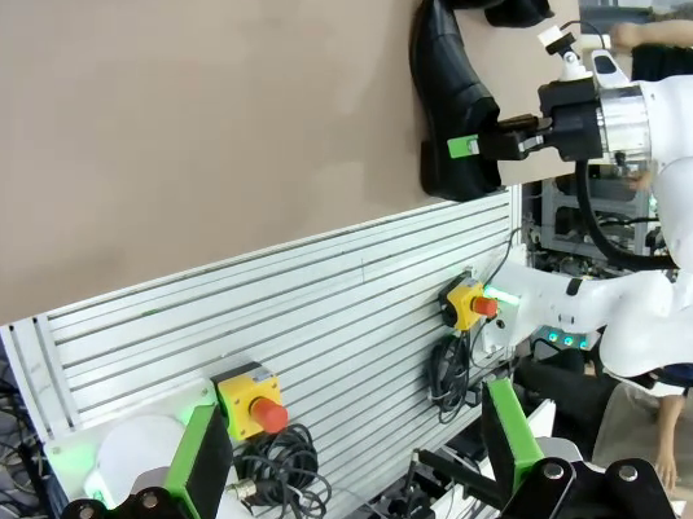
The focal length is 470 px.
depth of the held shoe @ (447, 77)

52.7 cm

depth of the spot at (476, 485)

67.4 cm

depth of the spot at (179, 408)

56.8 cm

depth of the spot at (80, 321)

47.2 cm

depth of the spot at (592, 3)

326.1 cm

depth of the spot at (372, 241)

76.2 cm

